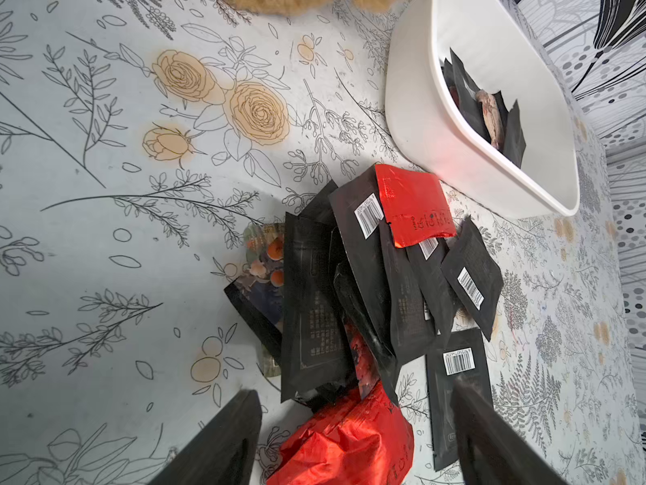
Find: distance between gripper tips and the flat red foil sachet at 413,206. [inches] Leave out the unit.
5.1

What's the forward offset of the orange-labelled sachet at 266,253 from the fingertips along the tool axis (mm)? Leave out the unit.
56

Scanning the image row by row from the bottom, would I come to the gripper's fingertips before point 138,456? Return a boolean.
False

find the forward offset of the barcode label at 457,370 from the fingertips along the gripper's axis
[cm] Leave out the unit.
9.9

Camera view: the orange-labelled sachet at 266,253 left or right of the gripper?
left

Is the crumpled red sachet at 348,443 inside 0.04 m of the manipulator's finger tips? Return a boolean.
False

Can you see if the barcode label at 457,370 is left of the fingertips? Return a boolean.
False

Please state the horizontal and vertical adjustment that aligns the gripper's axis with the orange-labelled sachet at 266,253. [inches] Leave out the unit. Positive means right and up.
-1.6, 0.9

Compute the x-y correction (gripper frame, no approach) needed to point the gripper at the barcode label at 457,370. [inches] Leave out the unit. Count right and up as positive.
3.6, -4.1

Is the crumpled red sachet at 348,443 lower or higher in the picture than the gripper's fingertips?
Lower

